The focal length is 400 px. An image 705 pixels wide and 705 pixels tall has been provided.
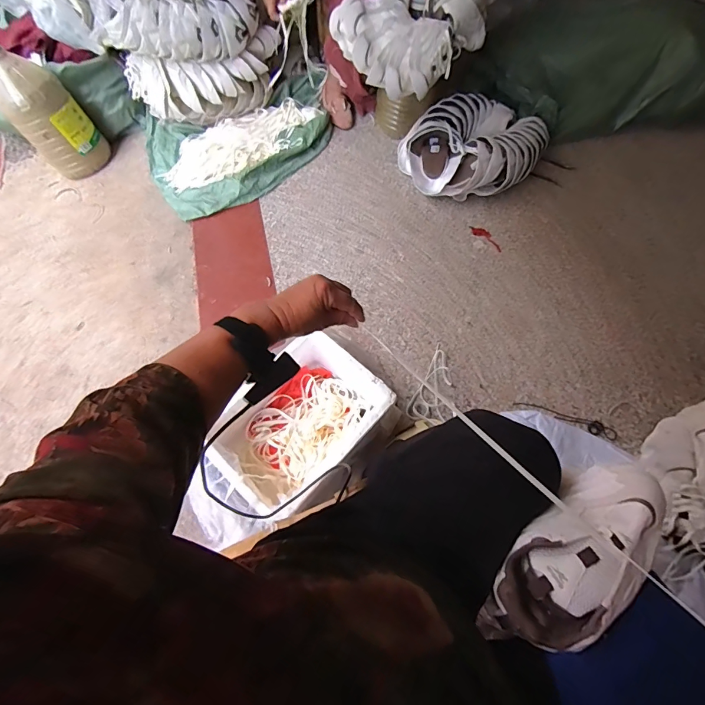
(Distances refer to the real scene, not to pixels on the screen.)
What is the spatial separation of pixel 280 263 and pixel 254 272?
0.294 ft

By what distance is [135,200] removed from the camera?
1315 mm

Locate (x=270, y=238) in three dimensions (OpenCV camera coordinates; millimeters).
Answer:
(-250, -351, 1192)

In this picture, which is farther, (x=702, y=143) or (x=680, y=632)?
(x=702, y=143)

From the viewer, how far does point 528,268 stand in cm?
114.7

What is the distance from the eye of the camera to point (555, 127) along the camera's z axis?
1.39 meters

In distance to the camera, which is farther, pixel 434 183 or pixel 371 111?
pixel 371 111

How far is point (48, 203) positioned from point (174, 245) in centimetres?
57.3

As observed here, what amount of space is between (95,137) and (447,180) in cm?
120.0

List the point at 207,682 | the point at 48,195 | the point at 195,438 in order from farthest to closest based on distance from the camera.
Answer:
the point at 48,195 → the point at 195,438 → the point at 207,682

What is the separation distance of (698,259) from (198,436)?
1.47 metres

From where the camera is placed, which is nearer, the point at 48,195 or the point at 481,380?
the point at 481,380

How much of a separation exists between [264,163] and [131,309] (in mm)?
623

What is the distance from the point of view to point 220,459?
0.75m

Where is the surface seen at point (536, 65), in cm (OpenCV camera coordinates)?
(68.2, -107.1, 141.9)

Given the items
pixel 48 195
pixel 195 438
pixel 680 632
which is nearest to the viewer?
pixel 195 438

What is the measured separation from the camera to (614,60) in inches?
51.97

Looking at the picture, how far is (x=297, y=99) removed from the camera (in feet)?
4.62

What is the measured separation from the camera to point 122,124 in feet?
4.56

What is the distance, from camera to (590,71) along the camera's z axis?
134.3 centimetres

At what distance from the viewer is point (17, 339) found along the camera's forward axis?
45.20 inches

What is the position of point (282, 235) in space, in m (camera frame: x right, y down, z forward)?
(-0.217, -0.362, 1.198)

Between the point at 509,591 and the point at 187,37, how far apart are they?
148.5 cm
